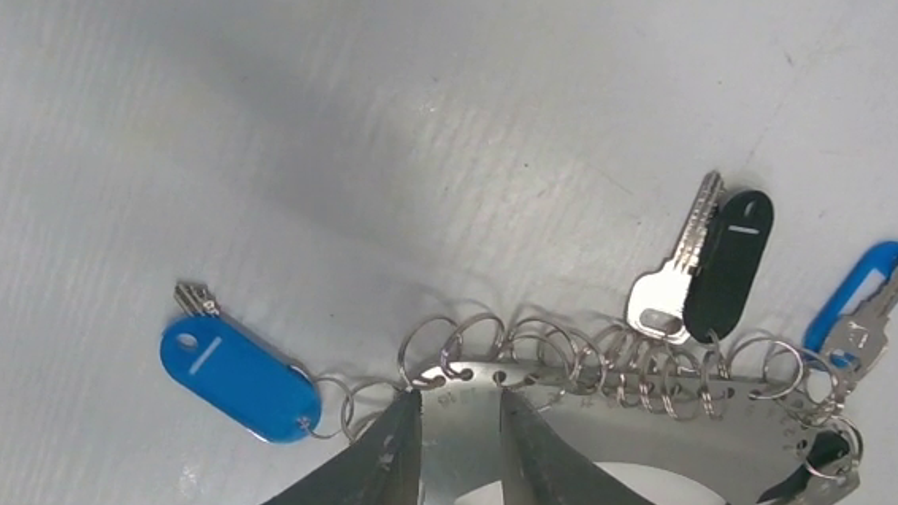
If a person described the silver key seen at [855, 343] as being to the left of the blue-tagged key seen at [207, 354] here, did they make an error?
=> yes
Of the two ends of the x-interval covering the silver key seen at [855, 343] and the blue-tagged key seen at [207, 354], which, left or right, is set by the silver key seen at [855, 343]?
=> right
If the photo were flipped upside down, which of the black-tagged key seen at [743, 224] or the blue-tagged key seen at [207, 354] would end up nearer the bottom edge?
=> the black-tagged key
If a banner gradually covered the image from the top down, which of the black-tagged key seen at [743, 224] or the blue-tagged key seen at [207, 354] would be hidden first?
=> the black-tagged key
